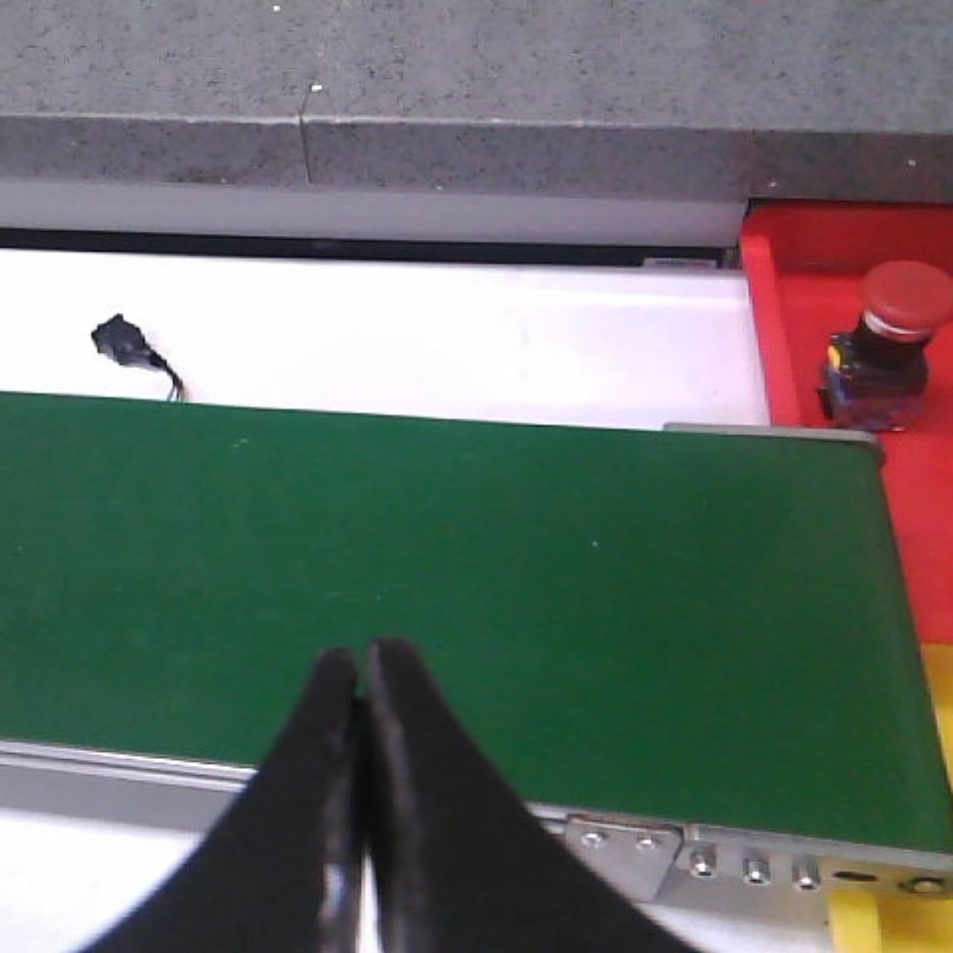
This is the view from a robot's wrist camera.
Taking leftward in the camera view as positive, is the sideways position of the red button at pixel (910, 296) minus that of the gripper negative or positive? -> negative
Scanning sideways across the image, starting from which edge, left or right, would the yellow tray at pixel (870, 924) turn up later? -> left
